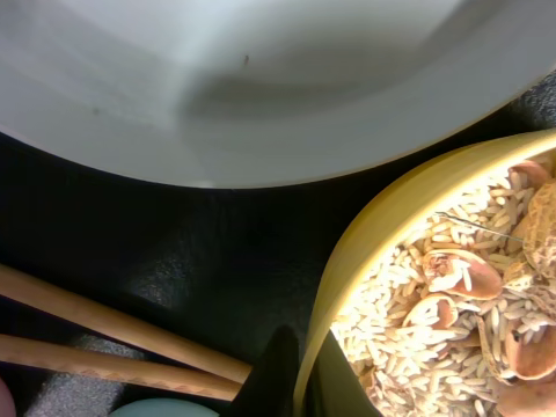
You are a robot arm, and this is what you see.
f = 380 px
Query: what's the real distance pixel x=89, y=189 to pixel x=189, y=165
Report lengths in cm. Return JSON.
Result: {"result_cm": 3.9}
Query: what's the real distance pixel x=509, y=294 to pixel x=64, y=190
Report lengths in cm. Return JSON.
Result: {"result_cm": 12.8}
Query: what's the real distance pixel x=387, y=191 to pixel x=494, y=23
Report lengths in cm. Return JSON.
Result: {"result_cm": 4.4}
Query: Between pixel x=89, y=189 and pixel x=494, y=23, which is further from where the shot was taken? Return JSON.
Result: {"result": "pixel x=89, y=189"}
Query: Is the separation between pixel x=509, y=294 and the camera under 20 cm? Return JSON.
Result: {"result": true}
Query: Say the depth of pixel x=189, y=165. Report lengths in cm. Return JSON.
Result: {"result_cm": 8.5}
